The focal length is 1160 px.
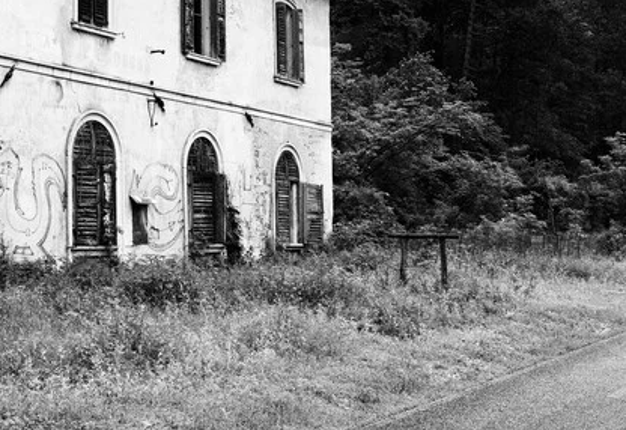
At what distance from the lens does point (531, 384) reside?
11.6m

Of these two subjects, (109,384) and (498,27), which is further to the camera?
(498,27)

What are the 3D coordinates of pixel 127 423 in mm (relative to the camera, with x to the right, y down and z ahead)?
(-1363, 1524, 8547)

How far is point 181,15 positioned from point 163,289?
745cm

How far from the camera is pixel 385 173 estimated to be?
34648mm

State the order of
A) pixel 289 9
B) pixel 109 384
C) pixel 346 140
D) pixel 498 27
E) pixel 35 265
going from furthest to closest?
pixel 498 27, pixel 346 140, pixel 289 9, pixel 35 265, pixel 109 384

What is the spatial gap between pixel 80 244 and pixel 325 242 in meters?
8.89

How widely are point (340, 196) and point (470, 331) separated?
51.4ft

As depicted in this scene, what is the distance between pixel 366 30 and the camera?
4171 cm

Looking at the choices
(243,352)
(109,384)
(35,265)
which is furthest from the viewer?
(35,265)

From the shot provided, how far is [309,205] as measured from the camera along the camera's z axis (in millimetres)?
25578

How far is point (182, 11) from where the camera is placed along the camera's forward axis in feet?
68.3

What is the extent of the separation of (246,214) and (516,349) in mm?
9413

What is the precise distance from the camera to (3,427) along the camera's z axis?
8.03 metres

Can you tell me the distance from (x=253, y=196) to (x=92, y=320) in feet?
36.3

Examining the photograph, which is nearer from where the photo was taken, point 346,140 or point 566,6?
point 346,140

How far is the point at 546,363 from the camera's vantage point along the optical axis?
43.8 feet

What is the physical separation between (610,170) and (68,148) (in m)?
29.3

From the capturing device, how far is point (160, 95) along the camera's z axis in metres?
20.1

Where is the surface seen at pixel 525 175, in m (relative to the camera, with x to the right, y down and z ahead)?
(7.39, -1.46, 42.21)

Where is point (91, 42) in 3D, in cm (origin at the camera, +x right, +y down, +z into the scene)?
(-354, -275, 1822)

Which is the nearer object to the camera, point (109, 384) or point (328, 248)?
point (109, 384)

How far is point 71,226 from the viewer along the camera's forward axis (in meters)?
17.5
